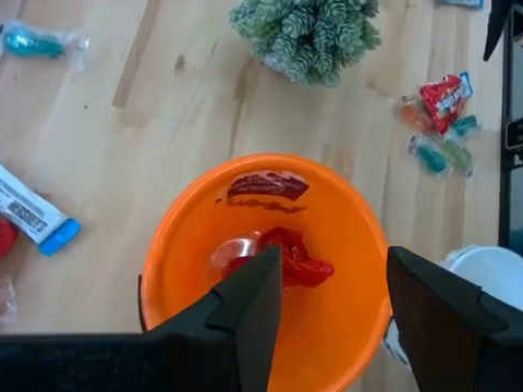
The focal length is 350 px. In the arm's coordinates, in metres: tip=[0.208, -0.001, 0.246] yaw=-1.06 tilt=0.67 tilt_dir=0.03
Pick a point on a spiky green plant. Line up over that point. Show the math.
Spiky green plant: at (306, 31)
Where the gripper would land: (225, 276)
Error right in the image ~ 0.044 m
Error up in the image ~ 0.203 m
Image right, in the arm's axes = (cos(yaw), sin(yaw)) = (cos(-1.06), sin(-1.06)) = (0.489, -0.872)
Image up, in the arm's axes = (-sin(yaw), cos(yaw)) = (0.872, 0.489)
Move = error right * image right + error up * image up = 0.044 * (0.489, -0.872) + 0.203 * (0.872, 0.489) = (0.199, 0.061) m
Goal = tip + move = (0.208, -0.001) + (0.199, 0.061) = (0.407, 0.060) m
Length of the move = sqrt(0.199**2 + 0.061**2) = 0.208 m
Lined up already (within 0.02 m)? 0.208 >= 0.02, so no
